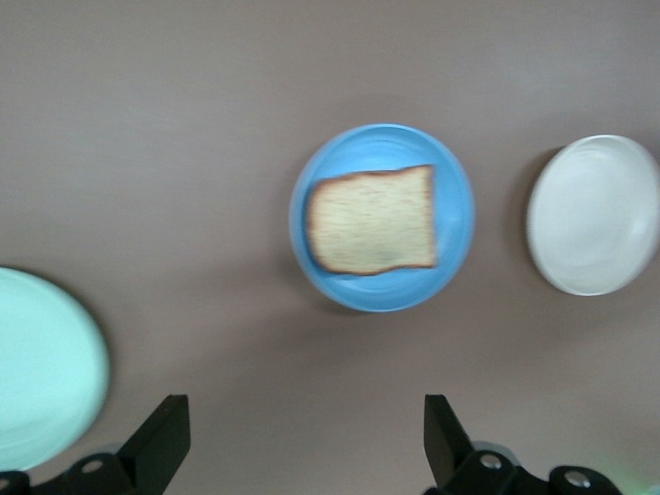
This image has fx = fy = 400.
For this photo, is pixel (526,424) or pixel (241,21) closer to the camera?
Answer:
Pixel (241,21)
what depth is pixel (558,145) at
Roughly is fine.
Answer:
Approximately 490 mm
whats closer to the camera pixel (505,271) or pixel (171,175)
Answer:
Pixel (171,175)
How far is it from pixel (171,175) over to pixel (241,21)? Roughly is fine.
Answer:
Approximately 163 mm
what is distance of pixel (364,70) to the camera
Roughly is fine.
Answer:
Approximately 417 mm
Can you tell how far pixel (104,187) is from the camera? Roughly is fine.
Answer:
Approximately 373 mm
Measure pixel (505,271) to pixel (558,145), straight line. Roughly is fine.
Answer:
Approximately 168 mm
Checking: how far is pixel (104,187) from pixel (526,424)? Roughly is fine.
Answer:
Approximately 587 mm
